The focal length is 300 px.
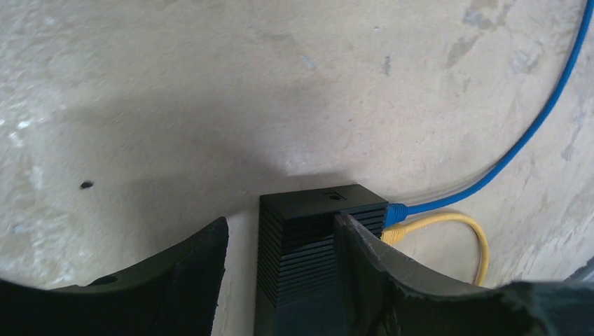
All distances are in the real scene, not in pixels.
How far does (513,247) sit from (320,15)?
13.63 inches

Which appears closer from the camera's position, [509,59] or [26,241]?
[26,241]

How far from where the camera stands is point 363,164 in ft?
0.61

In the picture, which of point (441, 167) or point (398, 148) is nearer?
point (398, 148)

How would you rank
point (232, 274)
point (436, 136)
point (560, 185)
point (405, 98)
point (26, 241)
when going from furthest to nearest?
1. point (560, 185)
2. point (436, 136)
3. point (405, 98)
4. point (232, 274)
5. point (26, 241)

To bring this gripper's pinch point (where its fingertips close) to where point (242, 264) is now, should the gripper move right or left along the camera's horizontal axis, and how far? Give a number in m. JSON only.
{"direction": "left", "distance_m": 0.024}

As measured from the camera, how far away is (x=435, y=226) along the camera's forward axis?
247 millimetres

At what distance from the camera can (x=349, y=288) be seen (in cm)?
12.3

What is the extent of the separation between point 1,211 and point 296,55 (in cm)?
13.1

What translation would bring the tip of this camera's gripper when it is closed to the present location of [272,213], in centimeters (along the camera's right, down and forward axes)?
(-0.6, -0.3, -0.2)

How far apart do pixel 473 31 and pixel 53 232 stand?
257 millimetres

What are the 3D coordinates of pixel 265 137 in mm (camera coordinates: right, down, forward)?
(-18, -16, 149)

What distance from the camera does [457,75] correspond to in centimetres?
20.5

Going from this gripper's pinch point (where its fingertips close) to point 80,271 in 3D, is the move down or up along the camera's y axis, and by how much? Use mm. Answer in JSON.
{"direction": "down", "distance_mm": 18}

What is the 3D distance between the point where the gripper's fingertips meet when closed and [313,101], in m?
0.06

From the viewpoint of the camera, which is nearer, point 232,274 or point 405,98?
point 232,274

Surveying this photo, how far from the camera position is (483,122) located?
0.24 metres

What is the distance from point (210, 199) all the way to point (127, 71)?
6.4cm

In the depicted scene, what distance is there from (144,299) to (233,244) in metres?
0.09

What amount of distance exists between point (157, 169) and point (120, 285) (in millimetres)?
72

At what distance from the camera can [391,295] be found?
71mm

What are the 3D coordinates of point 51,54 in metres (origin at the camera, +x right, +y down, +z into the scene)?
(-0.085, -0.039, 0.101)

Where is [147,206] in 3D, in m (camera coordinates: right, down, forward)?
(-0.067, 0.016, 0.131)

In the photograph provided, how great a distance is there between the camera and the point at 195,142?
133 millimetres

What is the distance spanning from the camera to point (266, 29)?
0.438 feet

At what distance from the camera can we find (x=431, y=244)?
0.826 feet

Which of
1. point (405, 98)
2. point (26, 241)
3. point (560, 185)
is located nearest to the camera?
point (26, 241)
